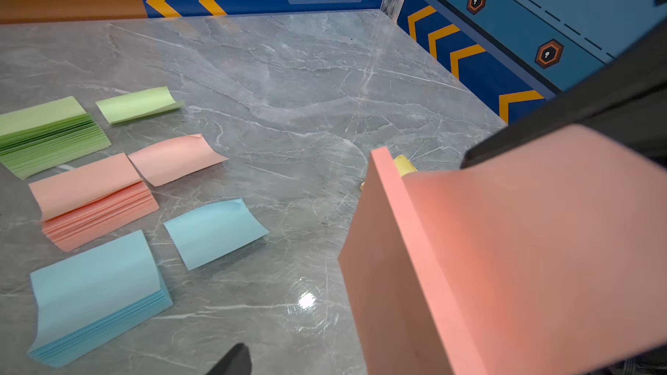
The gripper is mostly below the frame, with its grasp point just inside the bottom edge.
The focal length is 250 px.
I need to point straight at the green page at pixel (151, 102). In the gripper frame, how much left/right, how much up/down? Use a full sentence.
The gripper should go 24.2 cm to the left and 6.9 cm up.
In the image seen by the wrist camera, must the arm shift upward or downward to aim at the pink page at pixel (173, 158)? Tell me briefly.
Camera frame says up.
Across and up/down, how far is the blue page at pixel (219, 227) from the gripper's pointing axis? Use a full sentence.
The gripper should go 13.1 cm to the left and 3.7 cm down.
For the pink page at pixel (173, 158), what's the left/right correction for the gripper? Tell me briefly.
Best guess: 19.8 cm to the left.
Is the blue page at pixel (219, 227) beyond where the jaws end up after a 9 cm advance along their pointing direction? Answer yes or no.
Yes
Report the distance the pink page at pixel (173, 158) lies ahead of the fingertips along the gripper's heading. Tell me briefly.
Still 22.0 cm.
